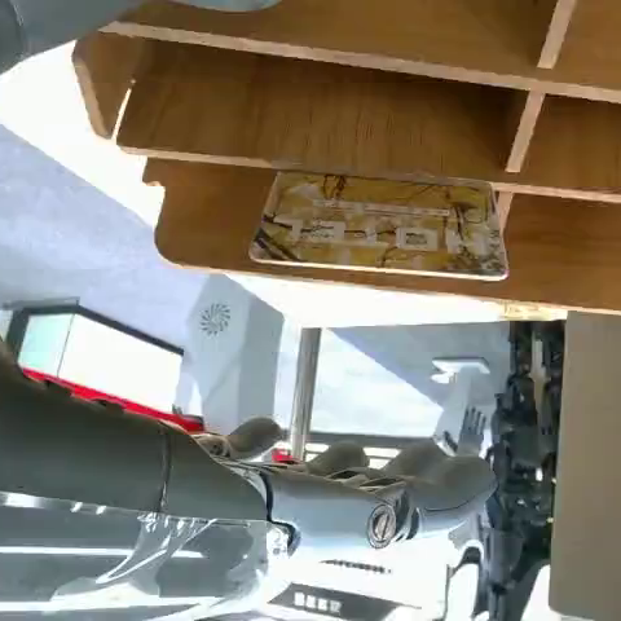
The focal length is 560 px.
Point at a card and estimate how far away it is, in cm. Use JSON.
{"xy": [381, 225], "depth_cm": 13.4}
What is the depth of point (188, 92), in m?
0.153
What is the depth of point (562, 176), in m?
0.141
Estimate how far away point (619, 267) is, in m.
0.180
